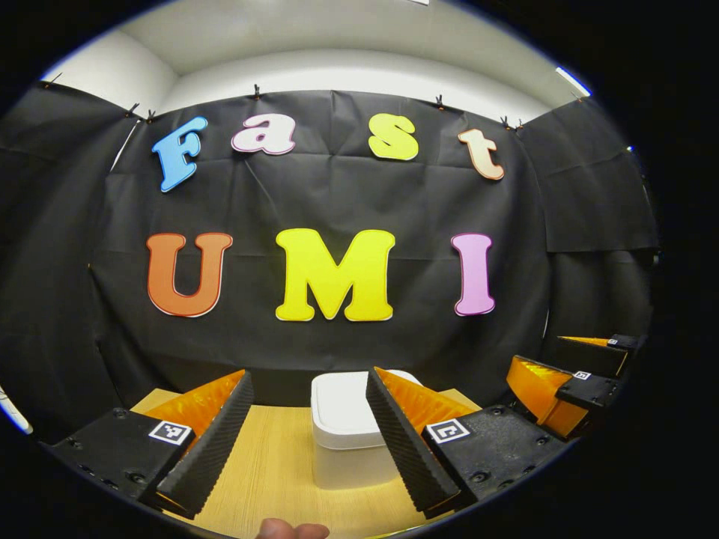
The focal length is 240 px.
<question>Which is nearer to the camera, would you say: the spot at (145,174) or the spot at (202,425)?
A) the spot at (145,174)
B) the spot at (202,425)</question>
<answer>B</answer>
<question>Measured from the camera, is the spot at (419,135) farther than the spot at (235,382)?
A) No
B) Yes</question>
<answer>B</answer>
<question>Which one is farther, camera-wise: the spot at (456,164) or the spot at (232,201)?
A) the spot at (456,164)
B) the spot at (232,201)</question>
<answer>A</answer>
